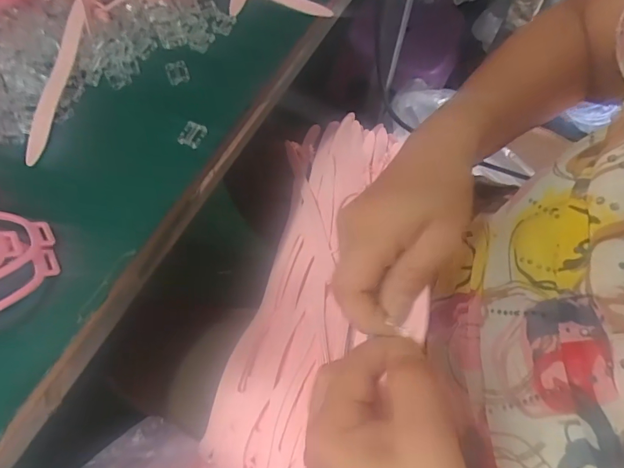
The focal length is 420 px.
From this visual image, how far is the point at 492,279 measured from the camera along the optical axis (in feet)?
0.868

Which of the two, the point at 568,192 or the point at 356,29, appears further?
the point at 356,29

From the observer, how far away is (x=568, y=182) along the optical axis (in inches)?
9.32

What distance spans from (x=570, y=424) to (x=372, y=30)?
86.7 centimetres

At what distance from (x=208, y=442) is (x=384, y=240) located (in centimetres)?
26.4

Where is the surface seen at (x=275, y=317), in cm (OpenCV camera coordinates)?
(-3.5, 8.1, 40.4)

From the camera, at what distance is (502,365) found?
23.5cm

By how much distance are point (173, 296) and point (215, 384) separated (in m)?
0.206

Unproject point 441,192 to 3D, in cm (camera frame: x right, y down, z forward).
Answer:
(6.6, -2.1, 21.2)

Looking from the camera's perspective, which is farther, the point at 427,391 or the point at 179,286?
the point at 179,286

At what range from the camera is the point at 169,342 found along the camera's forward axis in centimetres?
40.6

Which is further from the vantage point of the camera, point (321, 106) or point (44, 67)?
point (321, 106)

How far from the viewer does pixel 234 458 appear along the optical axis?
1.167ft

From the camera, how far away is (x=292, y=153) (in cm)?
47.1

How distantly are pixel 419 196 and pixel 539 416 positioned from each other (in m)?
0.123

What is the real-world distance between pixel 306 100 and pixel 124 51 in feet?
2.364

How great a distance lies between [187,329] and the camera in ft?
1.351

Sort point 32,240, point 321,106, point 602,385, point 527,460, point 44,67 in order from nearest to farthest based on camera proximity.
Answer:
point 602,385
point 527,460
point 32,240
point 44,67
point 321,106

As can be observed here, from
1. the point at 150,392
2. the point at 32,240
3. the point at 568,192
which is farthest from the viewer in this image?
the point at 150,392

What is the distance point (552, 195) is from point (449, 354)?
0.121 m

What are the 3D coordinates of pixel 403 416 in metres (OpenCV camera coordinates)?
(0.038, 0.076, 0.174)

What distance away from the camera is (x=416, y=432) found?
17.0 centimetres

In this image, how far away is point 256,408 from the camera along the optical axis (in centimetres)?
34.3
